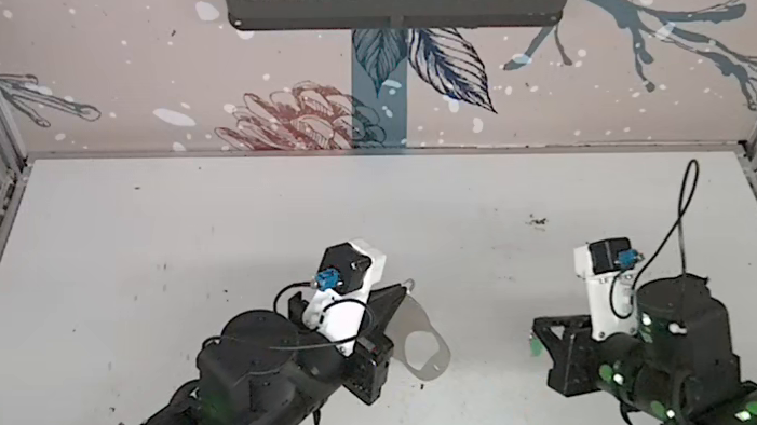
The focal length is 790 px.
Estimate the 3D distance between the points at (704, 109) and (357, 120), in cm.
54.7
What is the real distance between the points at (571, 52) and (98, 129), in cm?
74.9
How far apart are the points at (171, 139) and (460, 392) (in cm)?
62.8
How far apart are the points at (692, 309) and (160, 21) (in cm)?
81.4
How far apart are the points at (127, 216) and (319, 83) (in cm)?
35.5
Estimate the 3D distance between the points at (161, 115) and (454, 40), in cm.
47.6
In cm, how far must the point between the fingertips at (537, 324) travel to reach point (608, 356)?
12.3
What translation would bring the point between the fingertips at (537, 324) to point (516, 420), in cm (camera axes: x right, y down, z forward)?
0.6, 13.4, 12.7
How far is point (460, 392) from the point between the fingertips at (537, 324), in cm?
19.3
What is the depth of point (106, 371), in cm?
100.9
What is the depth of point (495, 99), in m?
1.238
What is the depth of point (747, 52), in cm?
114.4
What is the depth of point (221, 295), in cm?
108.4
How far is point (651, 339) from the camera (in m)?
0.640
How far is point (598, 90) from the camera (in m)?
1.221
